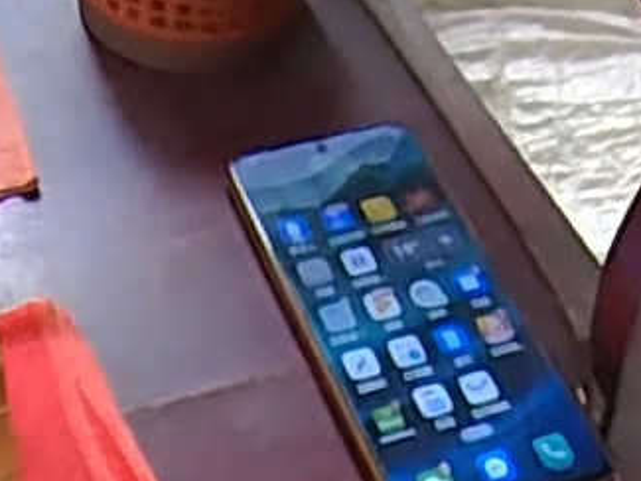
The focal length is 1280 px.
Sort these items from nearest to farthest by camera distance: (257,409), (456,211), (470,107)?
(257,409), (456,211), (470,107)

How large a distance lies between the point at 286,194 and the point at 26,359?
11.6 centimetres

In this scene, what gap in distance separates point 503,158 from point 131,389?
0.610 feet

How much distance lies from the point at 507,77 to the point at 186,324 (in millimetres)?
685

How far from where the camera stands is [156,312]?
17.52 inches

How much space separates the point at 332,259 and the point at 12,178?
0.122m

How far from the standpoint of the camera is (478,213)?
18.89 inches

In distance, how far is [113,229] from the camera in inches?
18.28

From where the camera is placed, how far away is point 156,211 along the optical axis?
18.54 inches

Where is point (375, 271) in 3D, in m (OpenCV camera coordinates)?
(0.019, 0.011, 0.452)

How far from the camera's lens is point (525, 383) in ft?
1.410

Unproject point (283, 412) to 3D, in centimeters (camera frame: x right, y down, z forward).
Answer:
(-1.3, 5.7, 42.4)

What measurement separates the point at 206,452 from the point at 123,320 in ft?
0.191

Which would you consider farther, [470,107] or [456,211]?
[470,107]

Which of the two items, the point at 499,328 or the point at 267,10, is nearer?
the point at 499,328

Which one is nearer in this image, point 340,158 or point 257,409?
point 257,409

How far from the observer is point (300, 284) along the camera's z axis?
0.445 m

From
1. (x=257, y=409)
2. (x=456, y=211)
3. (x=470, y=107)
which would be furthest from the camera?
(x=470, y=107)

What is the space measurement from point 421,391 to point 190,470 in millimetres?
80

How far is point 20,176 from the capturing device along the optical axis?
0.467m

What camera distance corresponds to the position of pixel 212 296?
45.1 centimetres

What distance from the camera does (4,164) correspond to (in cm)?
46.7

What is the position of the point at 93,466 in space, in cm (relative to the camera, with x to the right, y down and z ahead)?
(-7.1, 7.0, 39.3)
